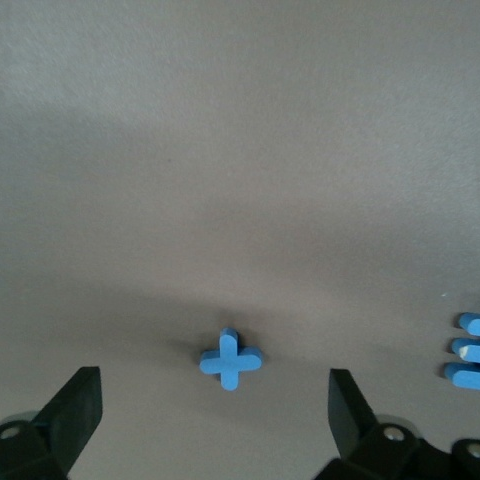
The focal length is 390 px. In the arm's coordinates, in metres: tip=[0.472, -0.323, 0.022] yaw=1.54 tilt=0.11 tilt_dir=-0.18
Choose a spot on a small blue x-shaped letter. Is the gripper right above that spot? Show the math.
Small blue x-shaped letter: pixel (229, 360)
Spot straight below the gripper: (218, 362)
Offset right in the picture ≈ 0.006 m
Offset up in the picture ≈ 0.001 m
Picture right, in the arm's axes = (cos(yaw), sin(yaw)) = (cos(1.54), sin(1.54)) = (0.031, 1.000)
Picture up, in the arm's axes = (-sin(yaw), cos(yaw)) = (-1.000, 0.031)
Move = offset right × picture right + offset up × picture up = 0.006 × (0.031, 1.000) + 0.001 × (-1.000, 0.031) = (-0.001, 0.006) m
Goal = tip + move = (0.472, -0.323) + (-0.001, 0.006) = (0.471, -0.317) m
Length of the move = √((-0.001)² + 0.006²) = 0.006 m
Lined up (within 0.02 m)? 0.006 < 0.02, so yes
